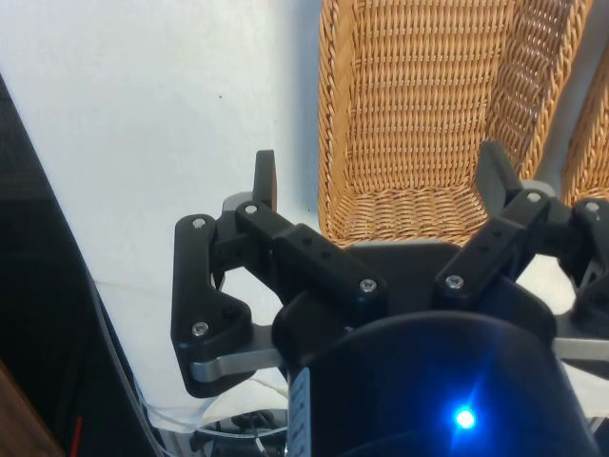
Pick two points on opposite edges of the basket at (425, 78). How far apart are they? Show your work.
Real size ≈ 19.7 cm
Edge pixels: (319, 122), (549, 122)
Apparent size = 549 - 319 = 230 px
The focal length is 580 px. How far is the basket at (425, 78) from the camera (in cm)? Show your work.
Distance = focal length × real size / apparent size = 580 × 19.7 / 230 = 49.7 cm
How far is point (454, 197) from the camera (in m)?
0.613
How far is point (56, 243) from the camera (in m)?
1.481
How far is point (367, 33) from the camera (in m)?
0.484
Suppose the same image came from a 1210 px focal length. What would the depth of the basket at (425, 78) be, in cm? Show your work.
Distance = focal length × real size / apparent size = 1210 × 19.7 / 230 = 103.6 cm
